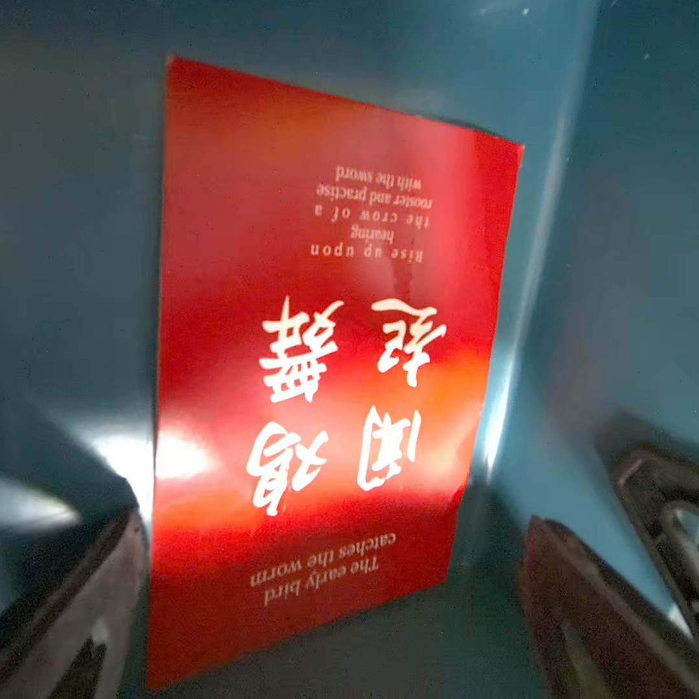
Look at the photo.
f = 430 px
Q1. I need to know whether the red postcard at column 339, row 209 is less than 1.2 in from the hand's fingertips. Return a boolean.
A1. false

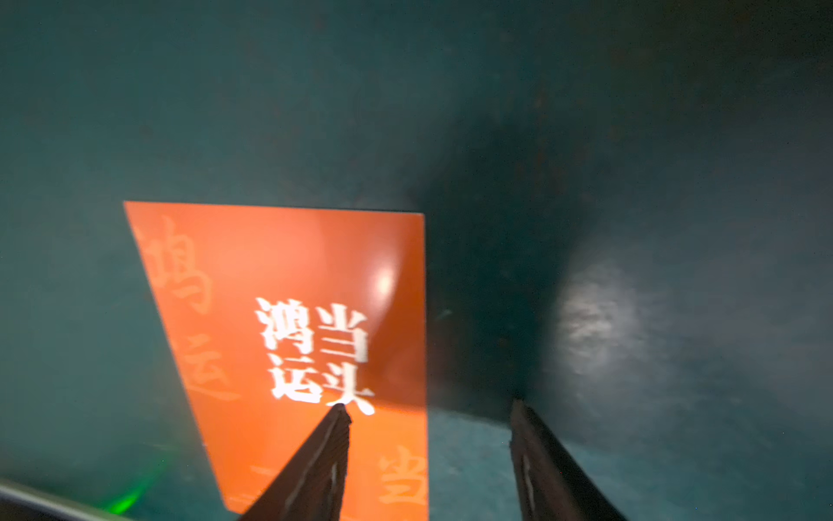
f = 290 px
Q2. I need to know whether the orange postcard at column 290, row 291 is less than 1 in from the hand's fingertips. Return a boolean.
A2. false

